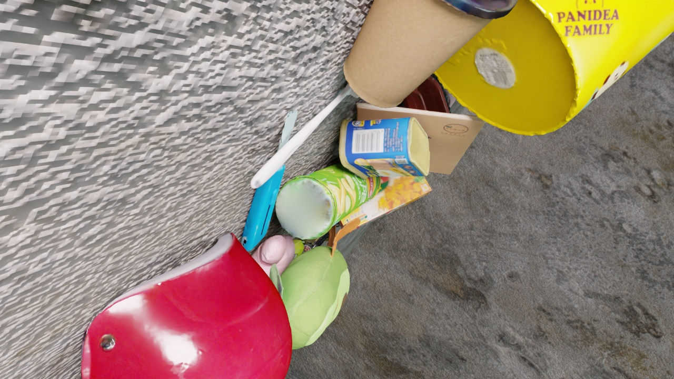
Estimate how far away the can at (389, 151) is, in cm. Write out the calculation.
Edge pixels: (339, 148), (428, 146)
True size across the view ≈ 10.7 cm
Size in the image = √((428 − 339)² + (148 − 146)²) = 89 px
Focal length ≈ 480 px
Distance from the camera = focal length × true size ÷ size in the image = 480 × 10.7 ÷ 89 = 57.7 cm
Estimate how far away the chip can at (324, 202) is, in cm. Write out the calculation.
Edge pixels: (297, 238), (377, 177)
True size across the view ≈ 12.9 cm
Size in the image = √((377 − 297)² + (238 − 177)²) = 101 px
Distance from the camera = focal length × true size ÷ size in the image = 480 × 12.9 ÷ 101 = 61.3 cm
